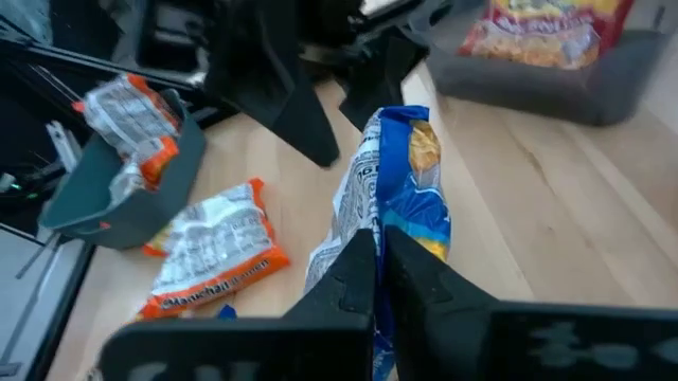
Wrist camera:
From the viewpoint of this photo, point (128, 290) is 0.388 m away.
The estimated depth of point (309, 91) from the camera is 0.161 m.
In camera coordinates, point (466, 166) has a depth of 0.309 m.
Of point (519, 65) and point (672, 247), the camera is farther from point (519, 65).
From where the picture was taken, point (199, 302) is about 0.308 m away.
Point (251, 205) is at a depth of 0.348 m.
